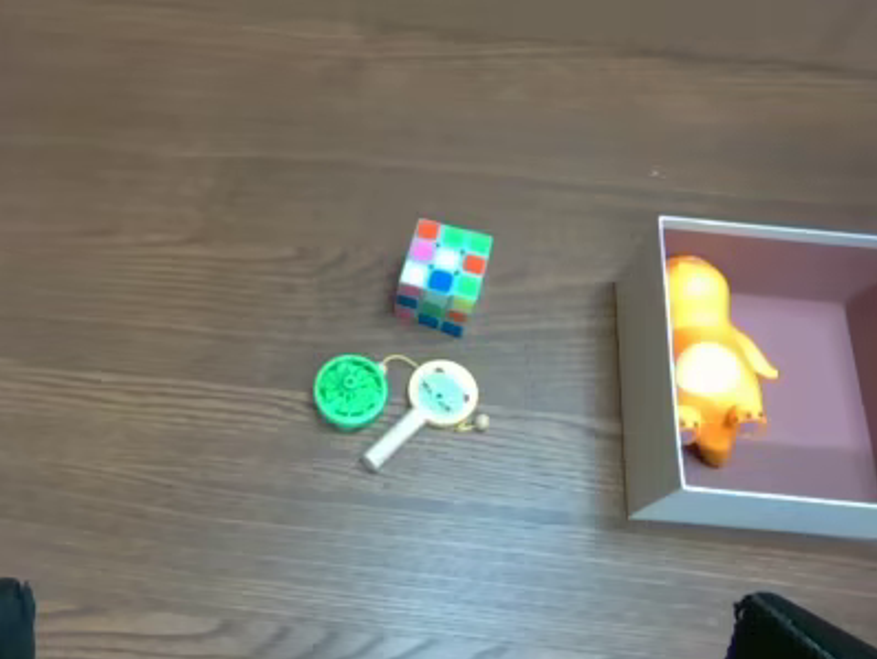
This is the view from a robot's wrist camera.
### Rotate this image 180 degrees: would the colourful puzzle cube located at x=450, y=252 then appear higher than the green round toy?
A) yes
B) no
B)

### To drag the orange plush animal away from the centre of the photo, which way should it be pulled, left or right?
A) left
B) right
B)

### In top-left-origin pixel coordinates, would checking whether the y of the orange plush animal is below the y of the colourful puzzle cube located at x=450, y=252 numerically return true?
A) no
B) yes
A)

### After turning the image a quarter turn counterclockwise, would the colourful puzzle cube located at x=450, y=252 sit below or above the orange plush animal?
A) above
B) below
B)

